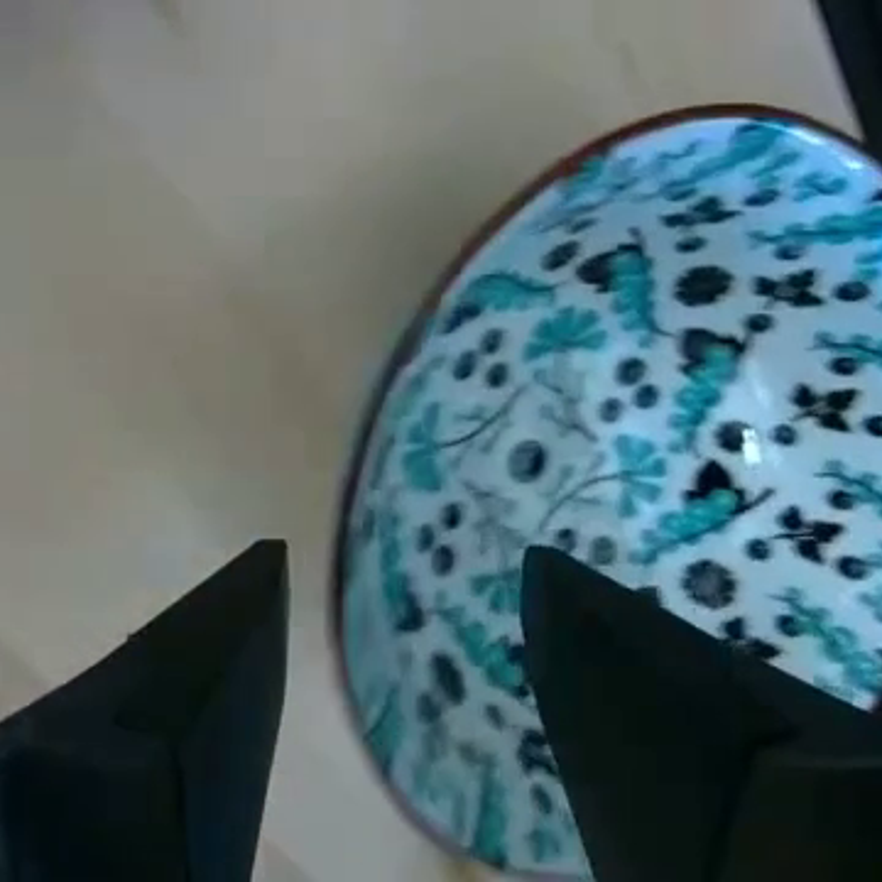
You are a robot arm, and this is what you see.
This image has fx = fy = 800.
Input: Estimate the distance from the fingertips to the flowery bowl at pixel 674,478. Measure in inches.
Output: 3.3 in
